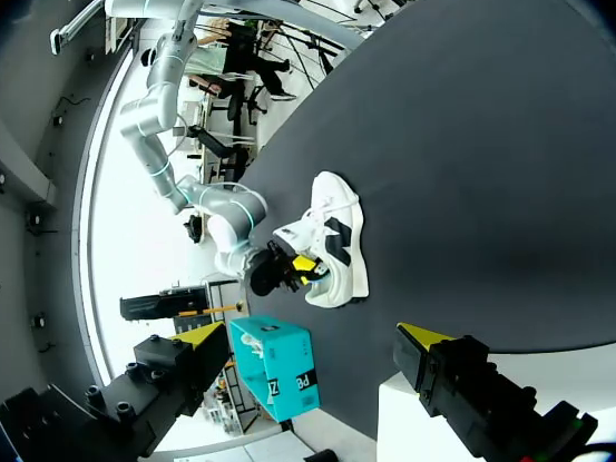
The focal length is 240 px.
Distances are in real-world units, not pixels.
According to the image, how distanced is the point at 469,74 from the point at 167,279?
3557 millimetres

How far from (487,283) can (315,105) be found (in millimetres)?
598

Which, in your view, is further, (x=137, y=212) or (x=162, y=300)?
(x=137, y=212)

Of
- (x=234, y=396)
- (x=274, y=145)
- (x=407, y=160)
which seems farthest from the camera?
(x=234, y=396)

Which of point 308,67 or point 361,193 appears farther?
point 308,67

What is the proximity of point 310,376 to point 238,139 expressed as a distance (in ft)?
11.531

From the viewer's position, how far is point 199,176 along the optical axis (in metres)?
3.142

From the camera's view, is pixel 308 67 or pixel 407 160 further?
pixel 308 67

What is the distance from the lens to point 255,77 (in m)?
3.319

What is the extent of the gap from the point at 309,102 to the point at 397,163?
380 mm

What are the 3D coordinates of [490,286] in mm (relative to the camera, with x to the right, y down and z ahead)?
(259, 77, 253)

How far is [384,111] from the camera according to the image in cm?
40.6

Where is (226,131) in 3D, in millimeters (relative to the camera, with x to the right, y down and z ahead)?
(-1431, -1751, 3715)

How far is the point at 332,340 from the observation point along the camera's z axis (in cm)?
56.6

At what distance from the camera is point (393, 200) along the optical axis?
406mm

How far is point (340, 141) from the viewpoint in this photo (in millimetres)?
524

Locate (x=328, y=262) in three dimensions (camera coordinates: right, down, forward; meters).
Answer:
(0.038, 0.060, 0.449)

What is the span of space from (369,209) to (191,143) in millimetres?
3739

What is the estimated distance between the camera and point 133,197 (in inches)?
108.29

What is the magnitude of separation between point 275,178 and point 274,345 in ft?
1.809

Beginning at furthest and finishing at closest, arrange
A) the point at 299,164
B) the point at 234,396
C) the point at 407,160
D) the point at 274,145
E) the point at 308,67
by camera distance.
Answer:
the point at 234,396 → the point at 308,67 → the point at 274,145 → the point at 299,164 → the point at 407,160

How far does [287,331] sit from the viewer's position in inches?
26.39

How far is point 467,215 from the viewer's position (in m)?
0.288
